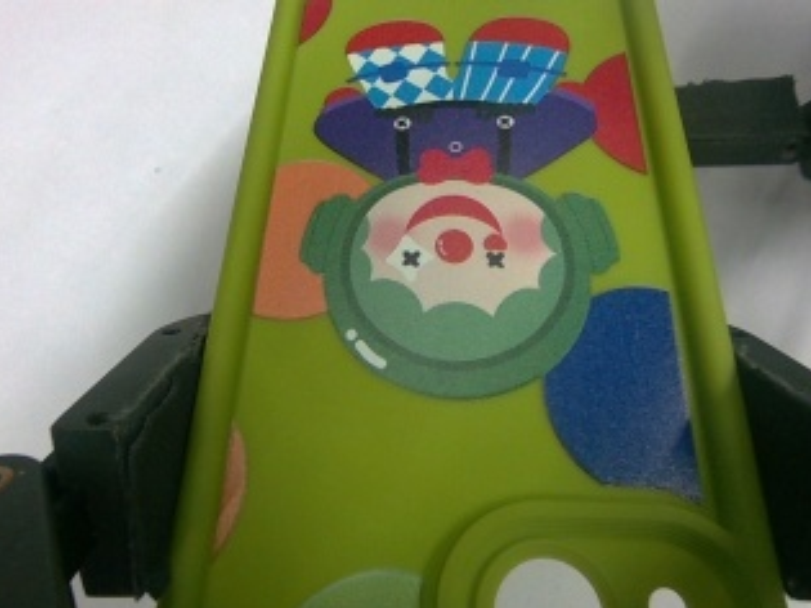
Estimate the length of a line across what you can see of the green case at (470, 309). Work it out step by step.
Physical size ≈ 6.6 cm
Edges: (217, 309), (719, 309)
Apparent size = 719 - 217 = 502 px
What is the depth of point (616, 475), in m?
0.06
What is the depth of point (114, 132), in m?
0.18
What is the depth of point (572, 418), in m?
0.07
